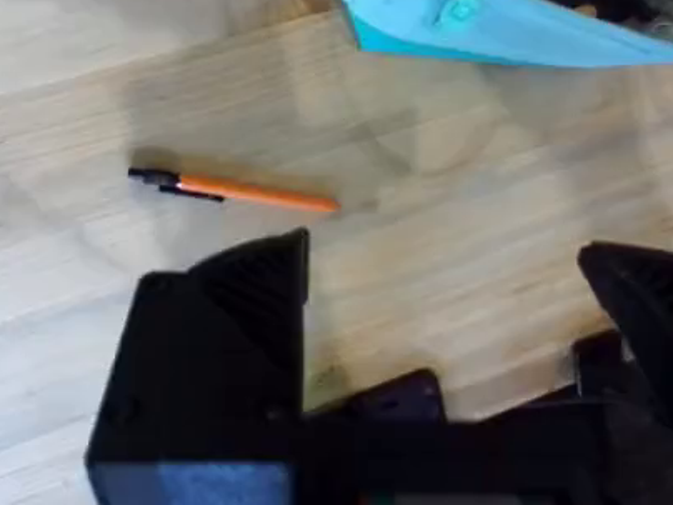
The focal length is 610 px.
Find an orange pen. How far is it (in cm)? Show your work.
Pixel: (235, 190)
Edges: (129, 176), (339, 206)
Size in the image = √((339 - 129)² + (206 - 176)²) = 212 px
True size ≈ 14.4 cm
Distance = focal length × true size / size in the image = 610 × 14.4 / 212 = 41.4 cm
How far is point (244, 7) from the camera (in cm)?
38.8
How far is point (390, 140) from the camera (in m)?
0.436
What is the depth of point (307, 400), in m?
0.470
